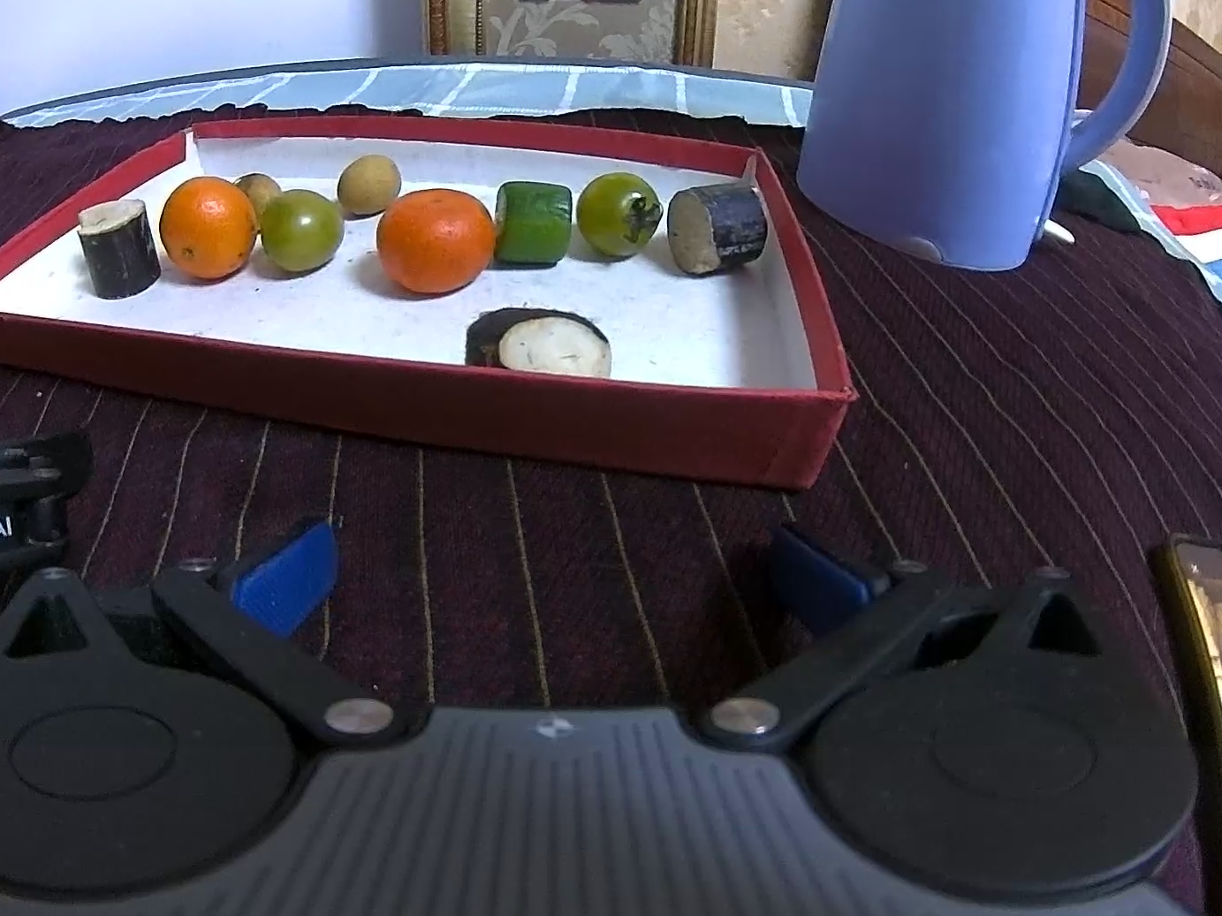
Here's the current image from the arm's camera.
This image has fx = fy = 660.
Question: In image coordinates, is the red tray at [772, 362] located right or left of the green tomato at [300, 227]?
Answer: Right

Question: Given that the orange at [433, 235] won't move, must the red tray at [772, 362] go left or right to reach it?
Answer: Left

Question: If the red tray at [772, 362] is your reference, is the blue kettle up or down in this image?
Answer: Up

Question: Which way must the blue kettle move to reach the orange at [433, 235], left or right?
Answer: Left

Question: Is the orange at [433, 235] too wide to fit between gripper fingers opened all the way to 20 millimeters? Reply YES or NO.
Answer: YES

